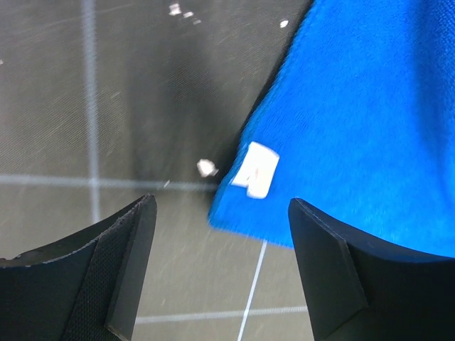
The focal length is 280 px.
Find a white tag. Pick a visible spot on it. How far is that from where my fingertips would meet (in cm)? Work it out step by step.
Where the fingertips would meet: at (221, 206), depth: about 14.9 cm
White tag: at (254, 169), depth: about 15.7 cm
Ahead = object depth - fingertip depth = 15.7 - 14.9 = 0.8 cm
Right of the fingertips: about 1.8 cm
Down from the fingertips: about -2.0 cm
Straight-line distance = sqrt(ahead^2 + right^2 + down^2) = sqrt(0.8^2 + 1.8^2 + (-2.0)^2) = 2.8 cm
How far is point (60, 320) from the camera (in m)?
0.07
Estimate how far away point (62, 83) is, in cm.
12.2
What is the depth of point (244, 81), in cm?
13.7
